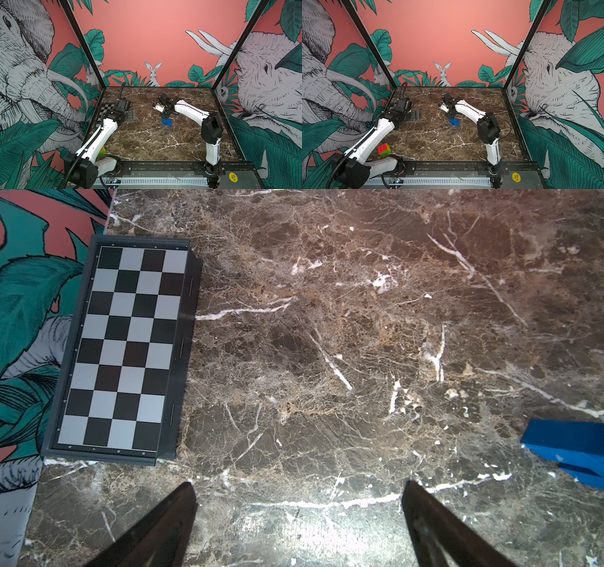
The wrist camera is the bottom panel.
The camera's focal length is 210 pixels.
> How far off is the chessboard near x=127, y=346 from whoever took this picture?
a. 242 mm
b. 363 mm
a.
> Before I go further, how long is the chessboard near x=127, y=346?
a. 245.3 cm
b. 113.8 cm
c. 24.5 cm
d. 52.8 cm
c.
